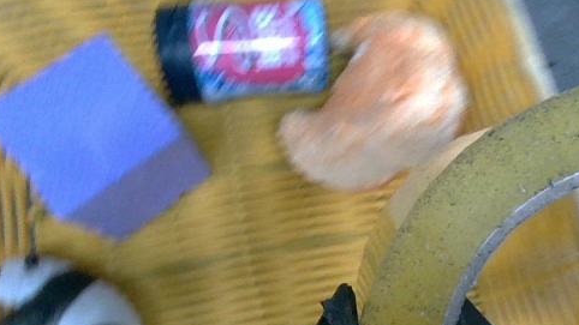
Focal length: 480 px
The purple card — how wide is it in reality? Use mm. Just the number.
57

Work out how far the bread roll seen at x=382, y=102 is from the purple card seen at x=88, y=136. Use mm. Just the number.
119

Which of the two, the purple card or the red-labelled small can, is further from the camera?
red-labelled small can

